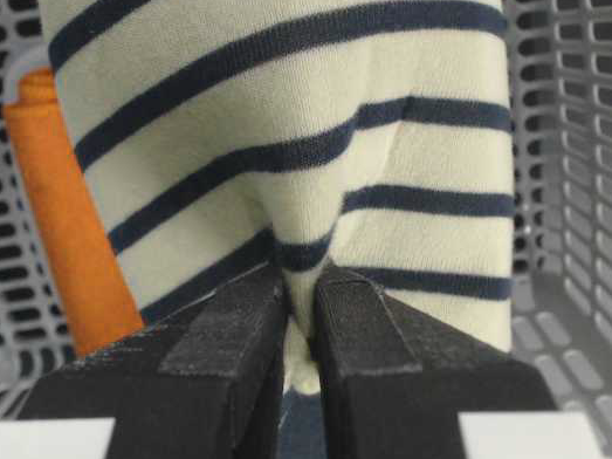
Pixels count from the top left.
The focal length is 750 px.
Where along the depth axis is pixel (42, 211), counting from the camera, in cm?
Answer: It's about 32.7 cm away.
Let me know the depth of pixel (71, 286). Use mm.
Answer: 337 mm or so.
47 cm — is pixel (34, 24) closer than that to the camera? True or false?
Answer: True
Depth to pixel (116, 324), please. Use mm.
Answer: Roughly 340 mm.
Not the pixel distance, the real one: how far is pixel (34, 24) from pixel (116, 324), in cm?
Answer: Around 15.0 cm.
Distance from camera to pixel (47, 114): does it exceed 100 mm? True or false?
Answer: True
